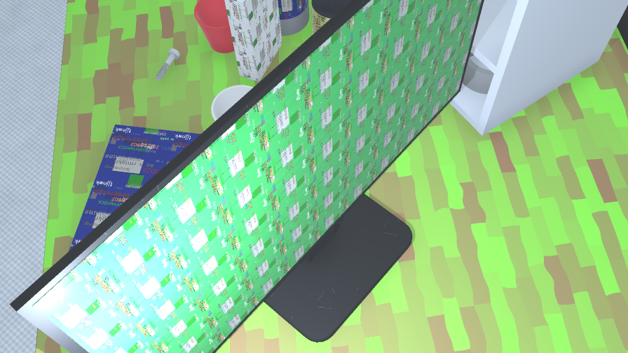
The camera sees the cup at <214, 18> at a depth of 1145 millimetres.
The Euclidean distance from the bolt at <171, 57> to point <12, 104> measures 1215 millimetres.
Point <294, 162> is at a depth of 655 millimetres.
The photo places the monitor at <268, 195> at a depth of 653 millimetres.
Between point <305, 283> and the bolt at <171, 57>, the greater distance from the camera belongs to the bolt at <171, 57>.
In the real scene, the cup at <214, 18> and the monitor at <268, 195> are separated by 588 millimetres, point to point.
The front-to-back separation from point <190, 13> back to point <22, 261> is 635 millimetres.
Point <190, 13> and point <288, 43> sit about 194 millimetres from each other.
